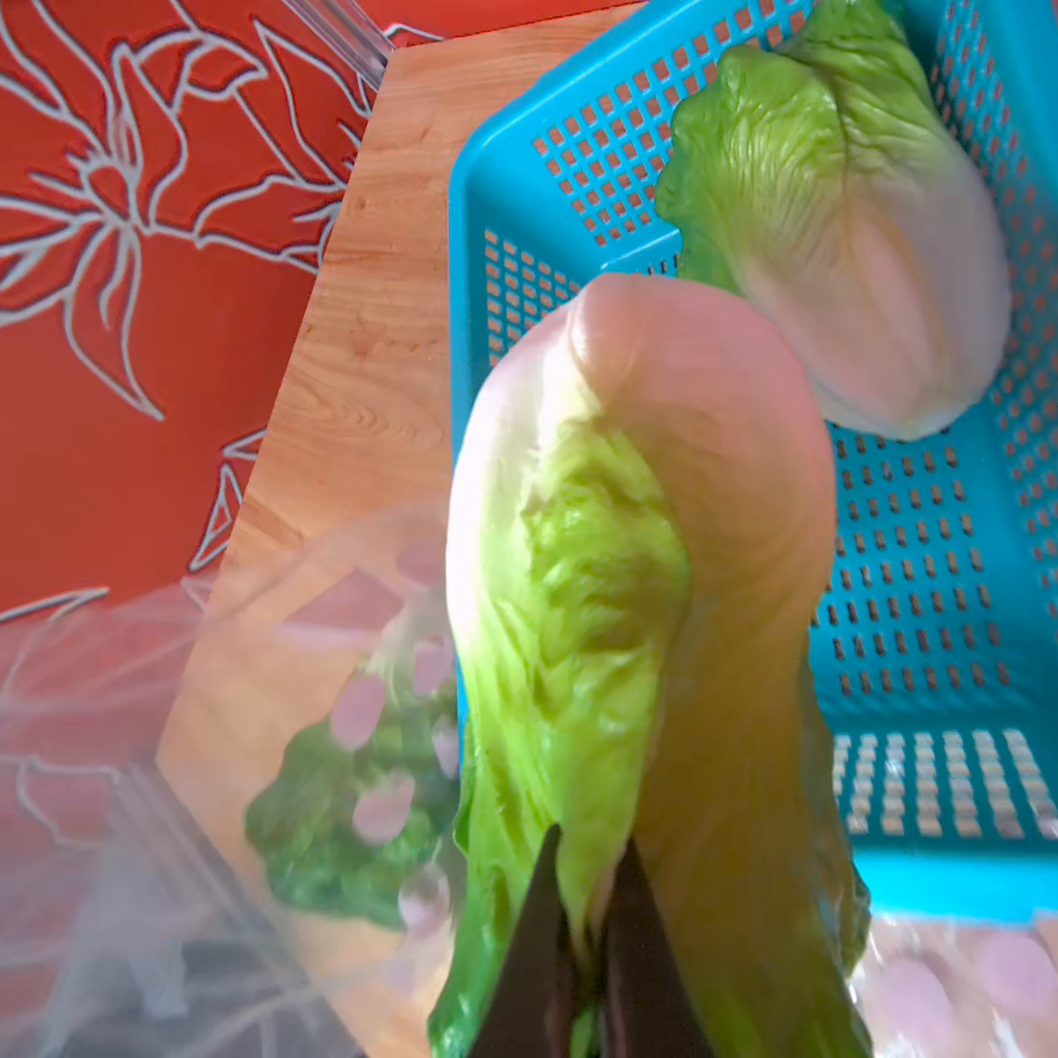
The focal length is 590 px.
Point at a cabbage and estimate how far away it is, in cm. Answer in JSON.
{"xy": [822, 192], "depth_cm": 24.0}
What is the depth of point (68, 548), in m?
0.529
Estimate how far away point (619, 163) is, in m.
0.336
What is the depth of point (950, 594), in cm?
26.5
